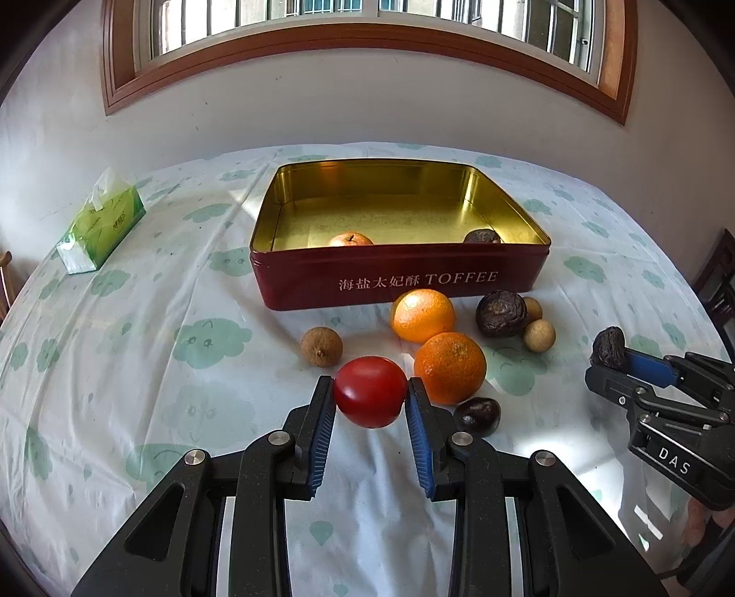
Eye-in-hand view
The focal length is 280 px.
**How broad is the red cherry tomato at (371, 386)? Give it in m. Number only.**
0.029

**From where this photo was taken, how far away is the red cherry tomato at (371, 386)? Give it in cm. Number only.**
10.6

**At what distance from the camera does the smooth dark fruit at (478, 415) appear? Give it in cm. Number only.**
13.3

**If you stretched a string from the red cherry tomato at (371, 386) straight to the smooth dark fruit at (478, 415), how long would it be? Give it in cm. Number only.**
6.8

